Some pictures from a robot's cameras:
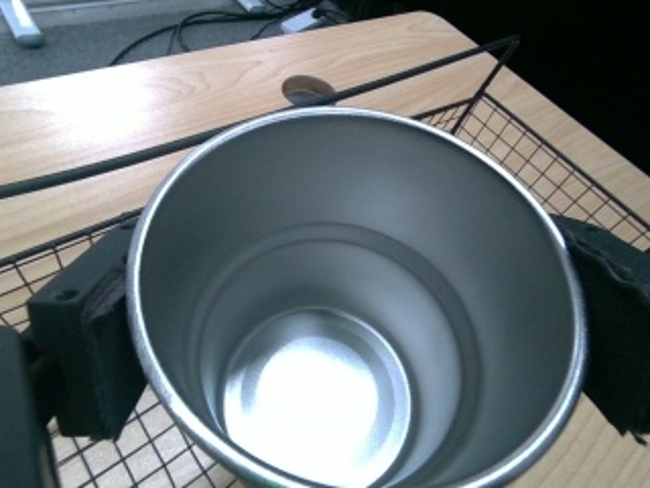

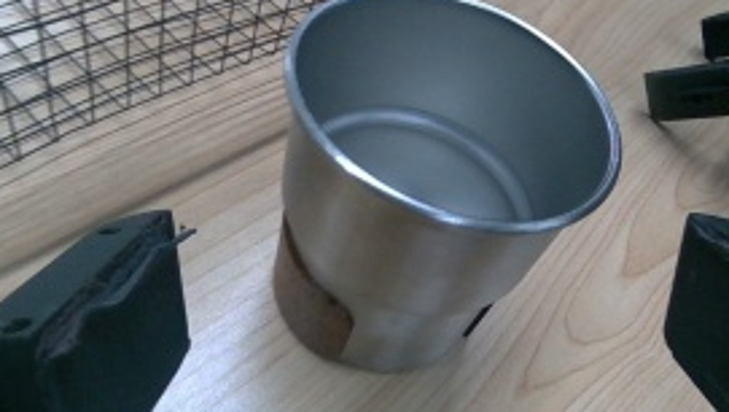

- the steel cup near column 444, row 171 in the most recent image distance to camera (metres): 0.19
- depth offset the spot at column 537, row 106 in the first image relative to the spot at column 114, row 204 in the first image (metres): 0.18
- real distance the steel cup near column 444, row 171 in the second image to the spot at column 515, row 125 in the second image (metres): 0.03
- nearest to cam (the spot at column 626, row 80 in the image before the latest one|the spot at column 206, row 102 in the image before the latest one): spot at column 206, row 102 in the image before the latest one
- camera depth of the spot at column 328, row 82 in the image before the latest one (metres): 0.40
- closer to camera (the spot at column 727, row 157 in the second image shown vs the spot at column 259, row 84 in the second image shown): spot at column 259, row 84 in the second image shown
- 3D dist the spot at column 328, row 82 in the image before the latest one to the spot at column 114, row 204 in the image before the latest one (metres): 0.22
